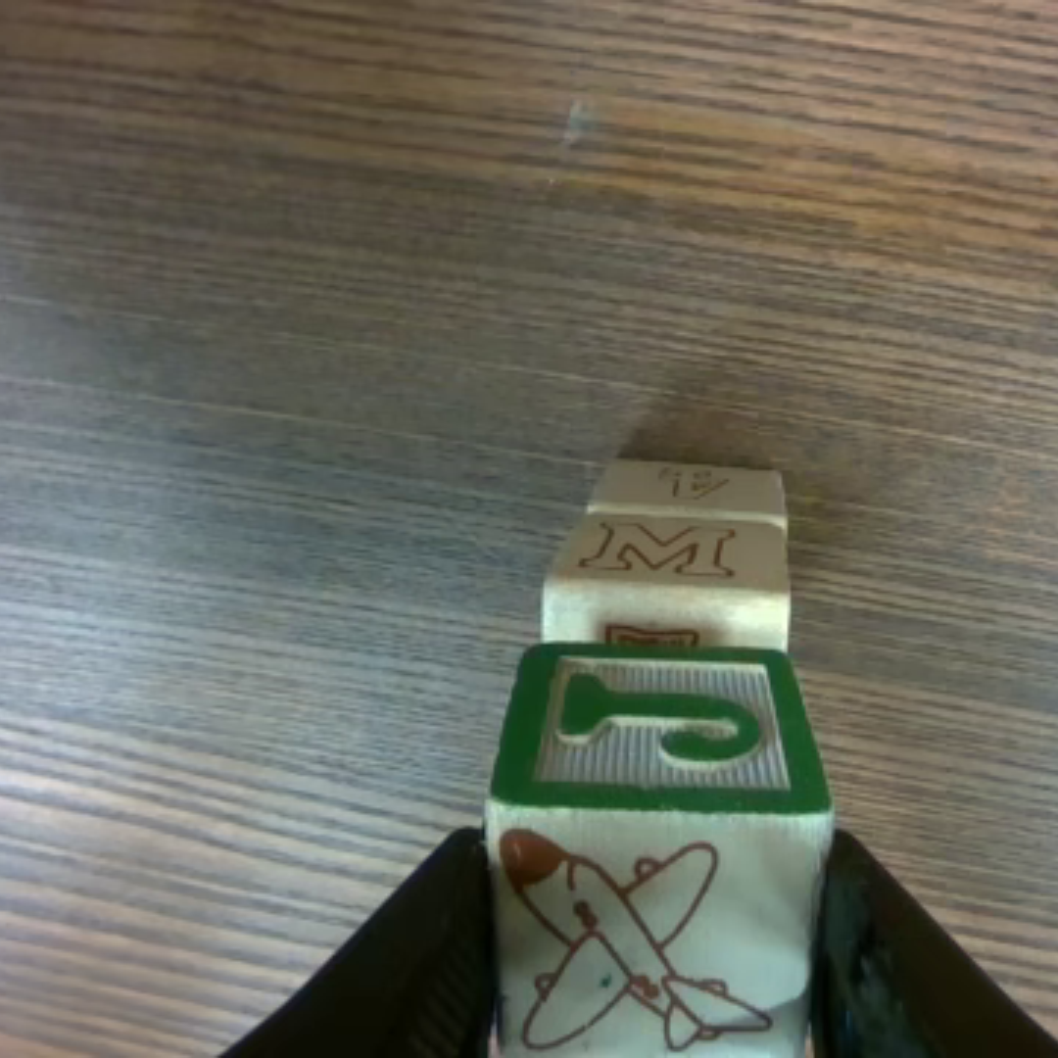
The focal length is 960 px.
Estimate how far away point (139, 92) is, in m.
0.161
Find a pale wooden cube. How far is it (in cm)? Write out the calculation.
Pixel: (659, 809)
Opposite edges: (489, 850), (827, 850)
Apparent size = 827 − 489 = 338 px
Physical size ≈ 2.9 cm
Depth = focal length × physical size ÷ apparent size = 960 × 2.9 ÷ 338 = 8.2 cm
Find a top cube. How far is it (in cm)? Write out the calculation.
Pixel: (668, 489)
Opposite edges: (599, 484), (784, 501)
Apparent size = √((784 − 599)² + (501 − 484)²) = 186 px
Physical size ≈ 2.9 cm
Depth = focal length × physical size ÷ apparent size = 960 × 2.9 ÷ 186 = 15.0 cm
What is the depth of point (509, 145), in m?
0.158
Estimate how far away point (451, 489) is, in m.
0.177
